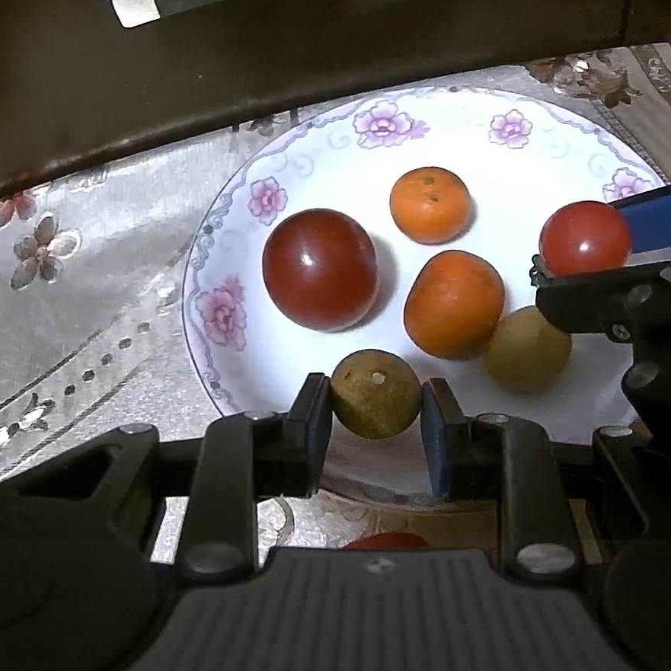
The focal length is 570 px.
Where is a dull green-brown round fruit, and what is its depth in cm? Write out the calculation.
Pixel: (375, 394)
Edge pixels: (376, 349), (376, 439)
Span in pixels = 439 − 349 = 90 px
Physical span ≈ 2.5 cm
Distance from the camera = focal length × physical span ÷ span in pixels = 570 × 2.5 ÷ 90 = 15.8 cm
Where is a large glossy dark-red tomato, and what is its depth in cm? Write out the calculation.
Pixel: (319, 268)
Edge pixels: (314, 209), (326, 332)
Span in pixels = √((326 − 314)² + (332 − 209)²) = 124 px
Physical span ≈ 4.2 cm
Distance from the camera = focal length × physical span ÷ span in pixels = 570 × 4.2 ÷ 124 = 19.3 cm
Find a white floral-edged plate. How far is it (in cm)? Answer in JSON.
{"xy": [525, 154], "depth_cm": 23.9}
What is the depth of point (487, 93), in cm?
24.2
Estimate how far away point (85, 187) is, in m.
0.272
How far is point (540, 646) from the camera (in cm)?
4.3
